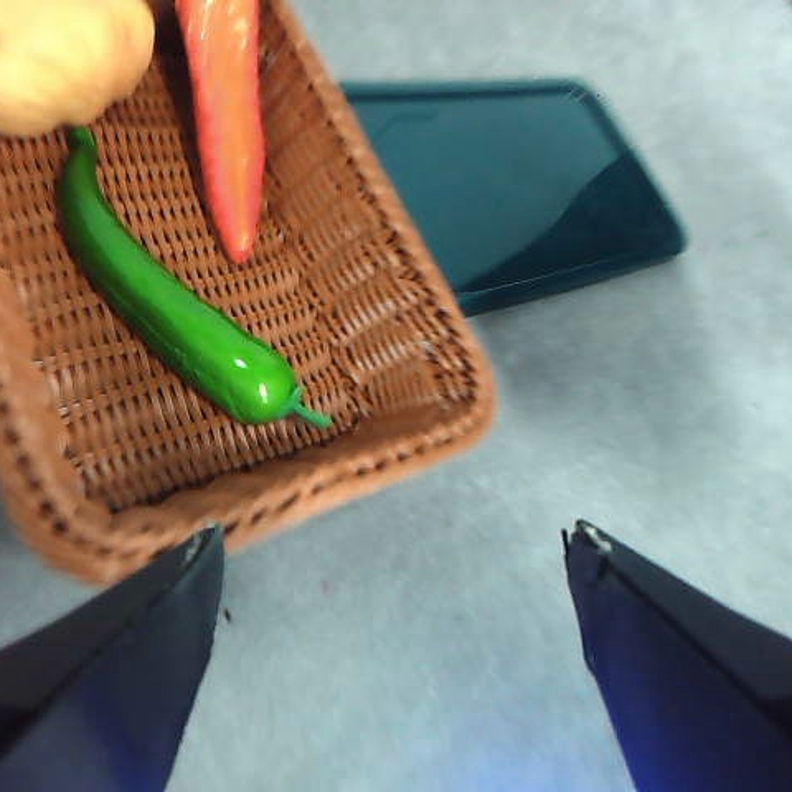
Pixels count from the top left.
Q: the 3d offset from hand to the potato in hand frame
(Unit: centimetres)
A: 14.0 to the left, then 9.4 up, then 20.9 forward
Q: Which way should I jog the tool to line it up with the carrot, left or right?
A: left
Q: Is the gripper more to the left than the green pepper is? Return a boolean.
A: False
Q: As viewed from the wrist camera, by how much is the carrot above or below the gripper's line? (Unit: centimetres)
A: 7.2 up
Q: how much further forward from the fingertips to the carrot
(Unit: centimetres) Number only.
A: 25.1
